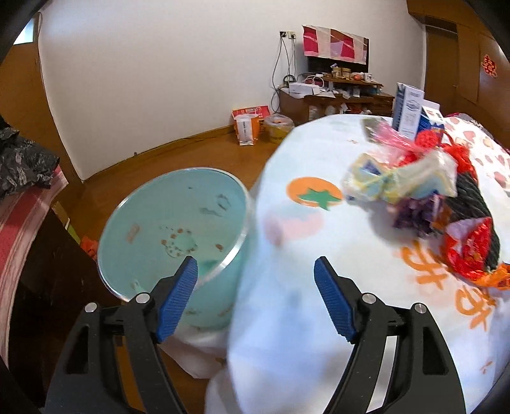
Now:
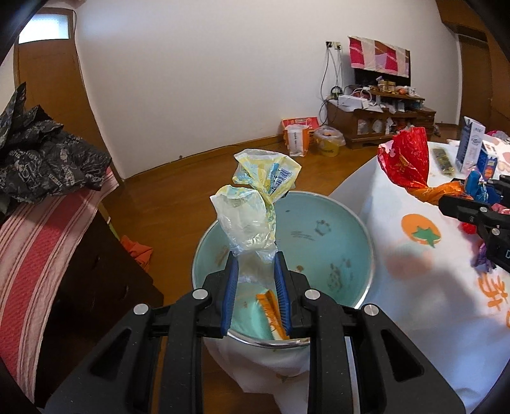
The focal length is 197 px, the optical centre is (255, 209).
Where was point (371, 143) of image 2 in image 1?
hidden
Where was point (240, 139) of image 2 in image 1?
[192, 132]
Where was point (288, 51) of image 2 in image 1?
[240, 43]
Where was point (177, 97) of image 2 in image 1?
[130, 95]
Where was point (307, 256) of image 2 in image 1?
[218, 232]
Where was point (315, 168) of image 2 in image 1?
[264, 155]
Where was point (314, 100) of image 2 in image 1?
[267, 89]
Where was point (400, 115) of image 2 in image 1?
[355, 100]
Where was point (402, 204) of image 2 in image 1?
[298, 169]
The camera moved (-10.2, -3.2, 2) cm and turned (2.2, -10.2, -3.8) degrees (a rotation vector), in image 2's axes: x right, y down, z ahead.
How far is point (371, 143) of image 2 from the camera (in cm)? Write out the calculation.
Same point in image 1: hidden, so can't triangulate
Depth ~ 160.7 cm
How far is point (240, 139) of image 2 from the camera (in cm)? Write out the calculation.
Same point in image 1: (192, 132)
Lens distortion: too large to triangulate
Depth ~ 191.6 cm
